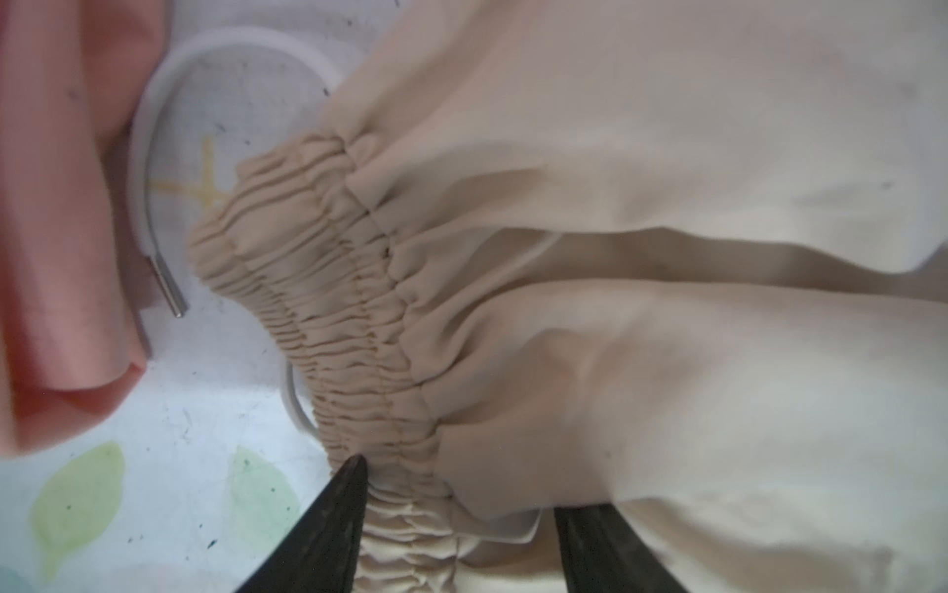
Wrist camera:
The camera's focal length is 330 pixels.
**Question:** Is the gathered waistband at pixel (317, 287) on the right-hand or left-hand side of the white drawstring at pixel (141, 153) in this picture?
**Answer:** Right

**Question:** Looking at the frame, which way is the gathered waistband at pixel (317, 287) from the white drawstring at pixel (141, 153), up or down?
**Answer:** Down

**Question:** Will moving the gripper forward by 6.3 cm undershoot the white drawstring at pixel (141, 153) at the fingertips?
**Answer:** No

